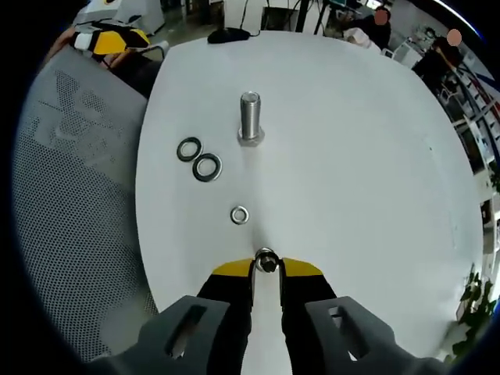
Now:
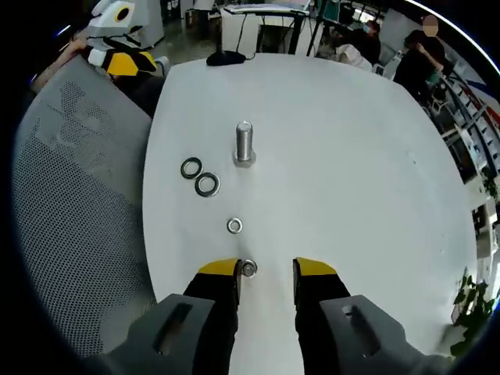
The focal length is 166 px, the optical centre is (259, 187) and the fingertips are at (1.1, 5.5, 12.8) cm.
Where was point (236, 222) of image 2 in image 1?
[242, 211]
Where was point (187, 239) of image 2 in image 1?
[185, 229]
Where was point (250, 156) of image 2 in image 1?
[257, 133]
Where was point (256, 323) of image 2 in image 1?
[267, 325]
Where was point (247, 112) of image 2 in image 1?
[251, 86]
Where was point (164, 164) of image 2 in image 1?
[159, 146]
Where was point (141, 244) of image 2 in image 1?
[136, 235]
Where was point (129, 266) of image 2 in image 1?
[123, 260]
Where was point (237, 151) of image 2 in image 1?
[241, 128]
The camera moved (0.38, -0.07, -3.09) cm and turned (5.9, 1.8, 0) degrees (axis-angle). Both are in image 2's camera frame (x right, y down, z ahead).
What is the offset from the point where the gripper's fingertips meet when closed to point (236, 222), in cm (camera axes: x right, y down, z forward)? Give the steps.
Match in image 1: (242, 211)
Lens distortion: small
Without the rotation = (242, 211) rotated by (-5.9, -1.8, 0) degrees = (236, 229)
Shift in y = 229 − 222 = 7 px, too small to triangulate
Depth by eye ≈ 20.6 cm
Right of the camera ≈ -2.9 cm
Down from the camera ≈ 4.5 cm
Offset = (right, down, depth) − fingertips = (-2.9, 4.5, 20.6) − (1.1, 5.5, 12.8) = (-4.0, -1.0, 7.8) cm
Between the fingers? no
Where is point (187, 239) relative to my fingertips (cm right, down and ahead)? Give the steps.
Match in image 1: (185, 229)
Lens distortion: too large to triangulate
Depth by eye ≈ 19.1 cm
Right of the camera ≈ -9.2 cm
Down from the camera ≈ 6.7 cm
Offset = (right, down, depth) − fingertips = (-9.2, 6.7, 19.1) − (1.1, 5.5, 12.8) = (-10.3, 1.2, 6.3) cm
Between the fingers? no
